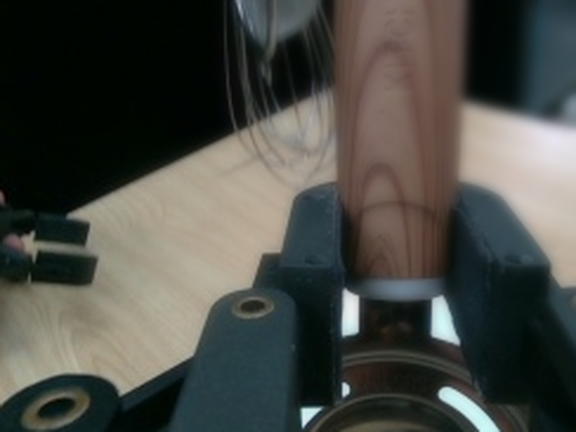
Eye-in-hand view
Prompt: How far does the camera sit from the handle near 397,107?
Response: 94 millimeters

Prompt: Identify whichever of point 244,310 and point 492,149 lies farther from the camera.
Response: Point 492,149

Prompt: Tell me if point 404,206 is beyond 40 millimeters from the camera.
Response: Yes

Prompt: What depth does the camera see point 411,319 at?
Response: 98 millimeters

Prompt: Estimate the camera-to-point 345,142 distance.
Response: 100 millimeters

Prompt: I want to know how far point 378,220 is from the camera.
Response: 98 millimeters

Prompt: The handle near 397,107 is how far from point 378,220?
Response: 22 millimeters

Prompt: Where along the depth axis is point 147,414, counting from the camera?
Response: 72 millimeters

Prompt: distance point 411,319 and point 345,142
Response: 37 millimeters

